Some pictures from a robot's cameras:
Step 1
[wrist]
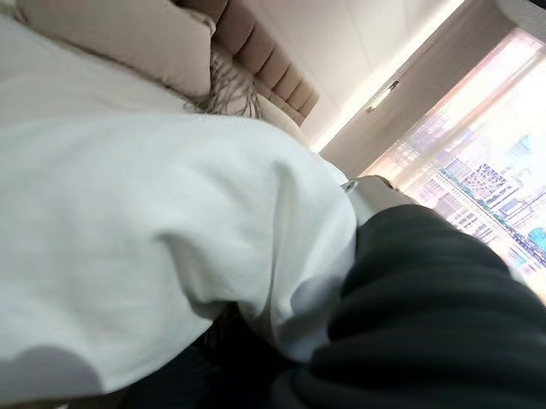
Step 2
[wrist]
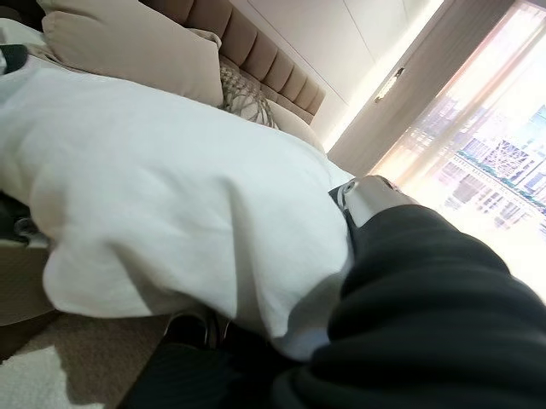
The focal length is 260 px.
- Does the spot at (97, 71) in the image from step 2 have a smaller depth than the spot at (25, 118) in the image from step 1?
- nope
